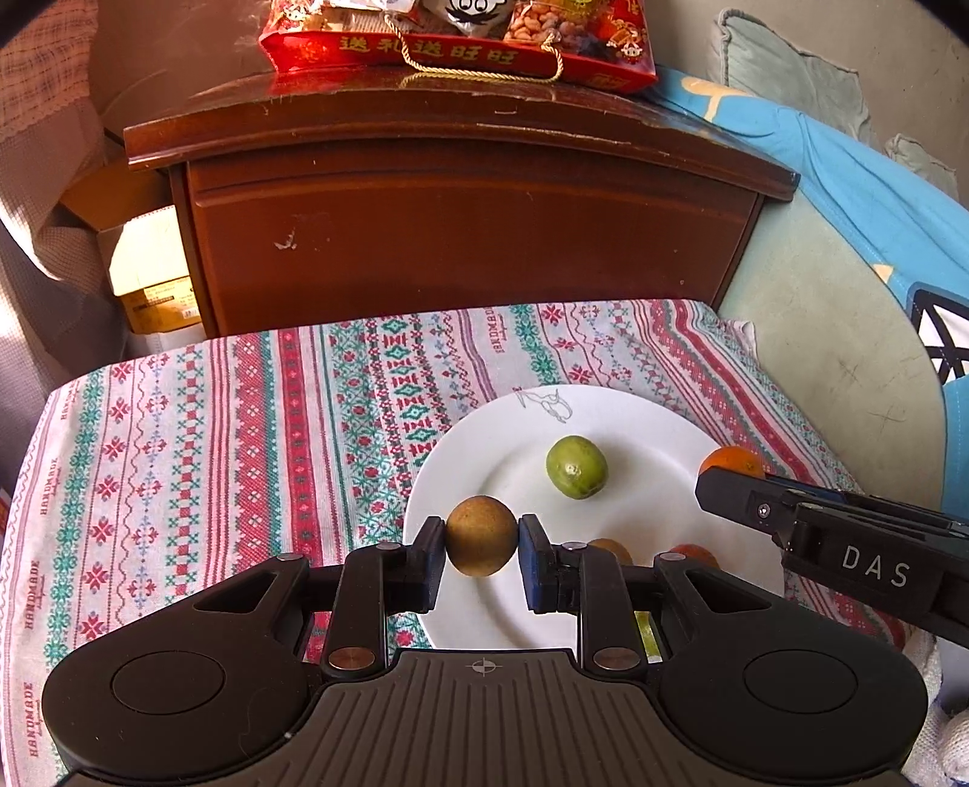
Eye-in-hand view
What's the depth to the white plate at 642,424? 10.5 in
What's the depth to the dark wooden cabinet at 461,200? 10.3 in
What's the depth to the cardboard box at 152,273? 13.0 in
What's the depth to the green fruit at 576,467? 8.5 in
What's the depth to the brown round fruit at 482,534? 5.4 in
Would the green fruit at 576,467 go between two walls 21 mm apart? no
